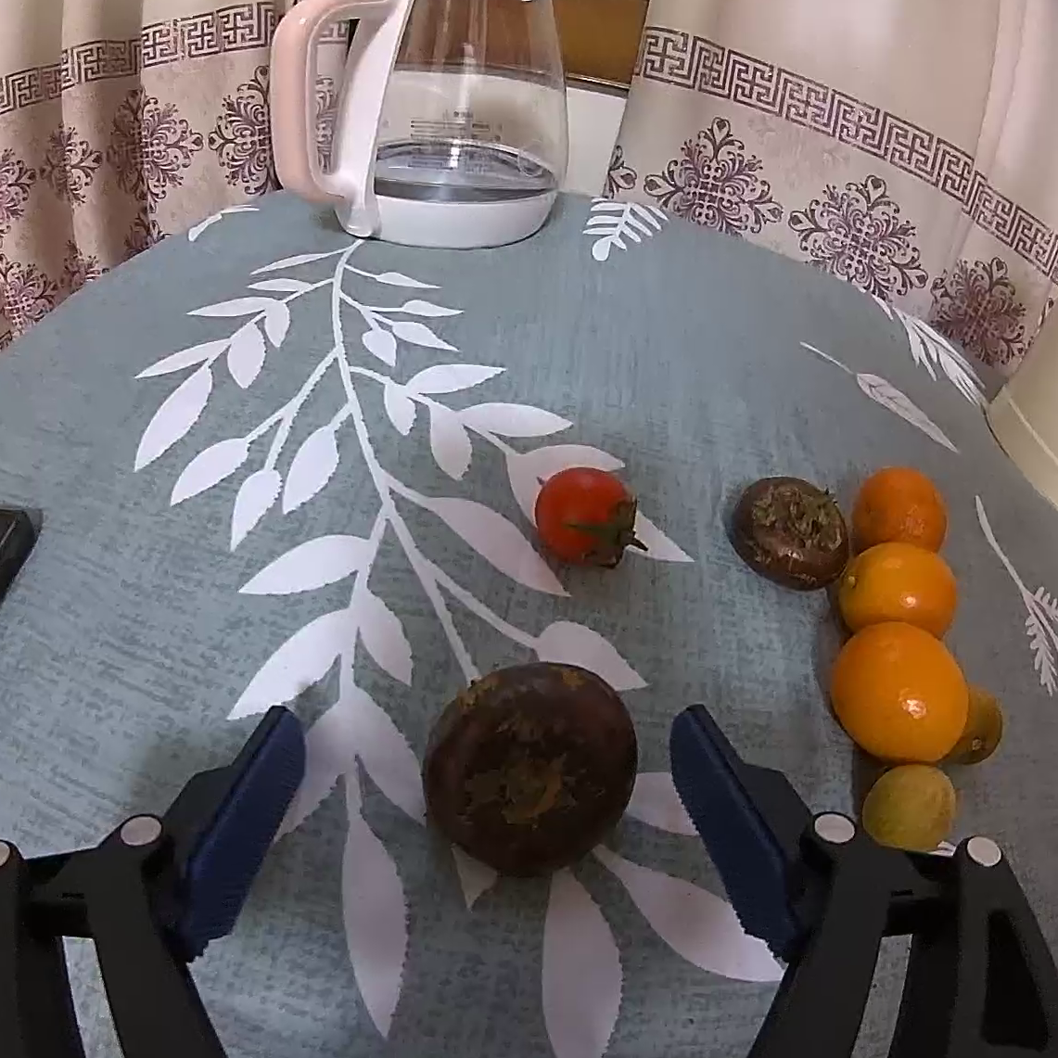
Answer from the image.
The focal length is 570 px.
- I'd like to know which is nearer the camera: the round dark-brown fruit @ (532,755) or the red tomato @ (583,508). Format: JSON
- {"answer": "round dark-brown fruit"}
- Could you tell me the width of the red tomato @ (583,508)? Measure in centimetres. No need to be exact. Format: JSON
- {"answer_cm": 3}
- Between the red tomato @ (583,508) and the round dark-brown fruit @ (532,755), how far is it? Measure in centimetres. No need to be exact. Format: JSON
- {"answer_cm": 7}
